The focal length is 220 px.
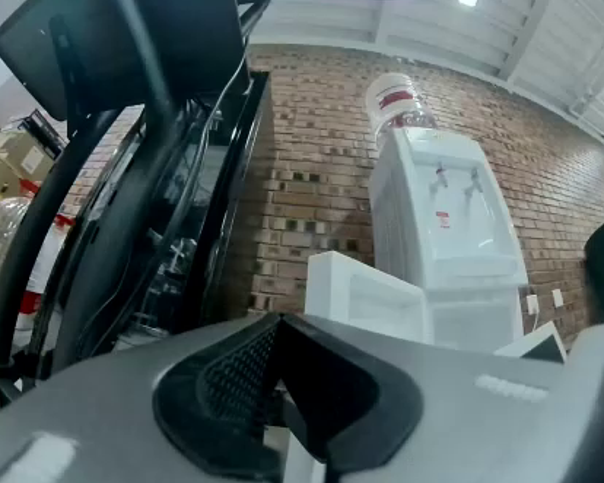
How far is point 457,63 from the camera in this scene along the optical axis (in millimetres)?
1550

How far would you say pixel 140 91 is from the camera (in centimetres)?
23.2

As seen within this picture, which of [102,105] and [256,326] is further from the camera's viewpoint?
[102,105]

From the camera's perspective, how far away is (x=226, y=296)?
41.0 centimetres

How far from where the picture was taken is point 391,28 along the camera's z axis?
1444mm

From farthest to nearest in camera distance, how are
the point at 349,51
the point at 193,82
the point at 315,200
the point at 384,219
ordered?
the point at 349,51, the point at 315,200, the point at 384,219, the point at 193,82

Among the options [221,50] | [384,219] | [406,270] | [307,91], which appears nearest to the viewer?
[221,50]

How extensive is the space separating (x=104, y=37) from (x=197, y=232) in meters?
0.337

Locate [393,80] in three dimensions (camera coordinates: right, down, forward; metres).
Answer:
(0.380, -0.622, 0.715)

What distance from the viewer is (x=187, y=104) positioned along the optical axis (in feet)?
0.886

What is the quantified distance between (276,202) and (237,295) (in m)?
0.466

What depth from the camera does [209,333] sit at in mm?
84

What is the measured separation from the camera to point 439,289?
0.383 meters

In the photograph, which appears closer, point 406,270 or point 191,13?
point 191,13

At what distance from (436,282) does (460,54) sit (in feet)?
8.809

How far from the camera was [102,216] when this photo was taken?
189 millimetres

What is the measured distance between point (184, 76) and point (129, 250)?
0.800 ft

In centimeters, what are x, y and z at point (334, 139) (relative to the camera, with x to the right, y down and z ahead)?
(17.0, -50.1, 101.7)

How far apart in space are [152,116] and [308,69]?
4.840 feet

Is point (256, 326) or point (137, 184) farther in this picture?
point (137, 184)

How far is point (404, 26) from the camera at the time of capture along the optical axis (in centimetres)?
142.2

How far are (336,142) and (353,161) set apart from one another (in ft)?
0.456

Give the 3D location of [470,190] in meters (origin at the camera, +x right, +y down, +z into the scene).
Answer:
(0.446, -0.121, 0.503)
